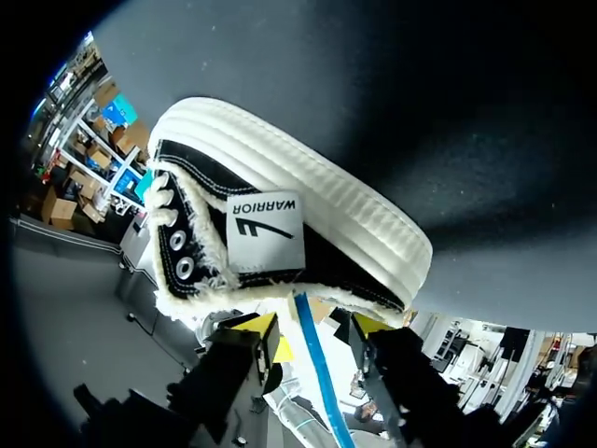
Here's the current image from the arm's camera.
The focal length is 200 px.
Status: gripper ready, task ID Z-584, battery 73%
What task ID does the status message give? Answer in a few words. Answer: Z-584
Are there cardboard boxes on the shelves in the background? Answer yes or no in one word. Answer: Yes
How long would a straight line from the point at (322, 212) to the shoe seen at (309, 201) be? Use centimeters. Answer in a sentence. Answer: In the real scene, the point at (322, 212) and the shoe seen at (309, 201) are separated by 0.8 cm, point to point.
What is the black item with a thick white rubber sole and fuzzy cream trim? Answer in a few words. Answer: A sneaker
Measured from the camera, is the point at (167, 350) farther than the point at (322, 212)? Answer yes or no. Answer: yes
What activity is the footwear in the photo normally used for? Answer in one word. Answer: Walking
I want to know how far the shoe seen at (309, 201) is from the camera. Use centimeters. Answer in a sentence. Answer: In this image, the depth of the shoe seen at (309, 201) is roughly 8.8 cm.
